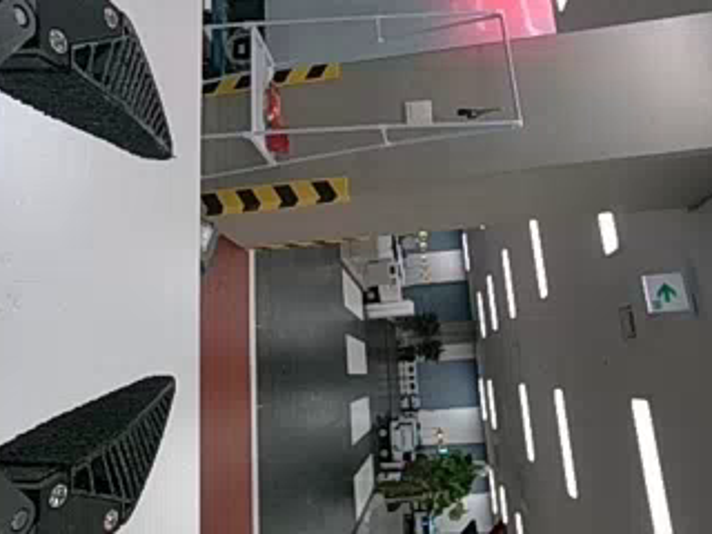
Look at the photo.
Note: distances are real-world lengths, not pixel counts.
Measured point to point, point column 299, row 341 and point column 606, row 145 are 3.0 meters apart.
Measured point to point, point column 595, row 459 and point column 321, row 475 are 2.8 meters apart.
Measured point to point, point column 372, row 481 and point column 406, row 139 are 7.0 meters apart.
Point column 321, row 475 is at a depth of 4.6 meters.
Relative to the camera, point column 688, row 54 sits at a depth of 2.1 meters.
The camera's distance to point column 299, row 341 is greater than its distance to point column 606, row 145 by 2.2 meters.
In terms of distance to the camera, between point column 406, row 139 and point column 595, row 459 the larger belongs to point column 595, row 459.
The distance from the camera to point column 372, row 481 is 7.9 meters.
